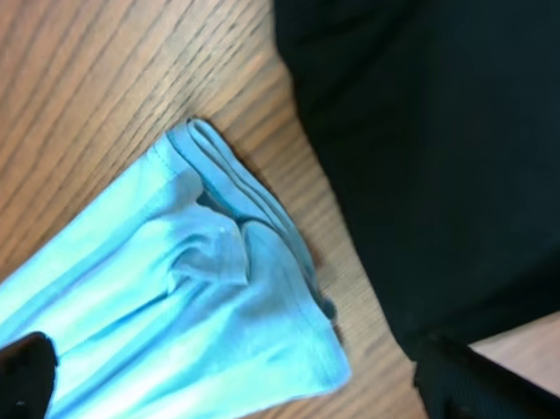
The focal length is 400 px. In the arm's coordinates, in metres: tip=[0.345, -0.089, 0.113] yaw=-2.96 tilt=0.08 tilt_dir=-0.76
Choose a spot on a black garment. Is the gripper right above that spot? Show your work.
Black garment: pixel (462, 85)
Where the gripper would land: (248, 196)
Offset right in the image ~ 0.098 m
Offset up in the image ~ 0.055 m
Image right, in the arm's axes = (cos(yaw), sin(yaw)) = (cos(-2.96), sin(-2.96)) = (-0.984, -0.181)
Image up, in the arm's axes = (-sin(yaw), cos(yaw)) = (0.181, -0.984)
Move = offset right * image right + offset up * image up = 0.098 * (-0.984, -0.181) + 0.055 * (0.181, -0.984) = (-0.086, -0.072) m
Goal = tip + move = (0.345, -0.089) + (-0.086, -0.072) = (0.259, -0.161) m
Distance to move = sqrt((-0.086)**2 + (-0.072)**2) = 0.112 m
Lined up (within 0.02 m)? 0.112 >= 0.02, so no
